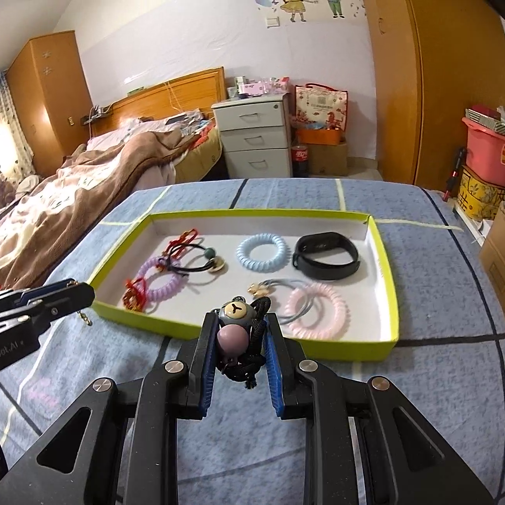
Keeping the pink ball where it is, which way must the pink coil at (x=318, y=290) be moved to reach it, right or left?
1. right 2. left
2. left
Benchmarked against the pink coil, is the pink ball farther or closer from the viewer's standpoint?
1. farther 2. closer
2. closer
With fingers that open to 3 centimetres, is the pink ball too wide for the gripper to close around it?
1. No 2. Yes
1. No
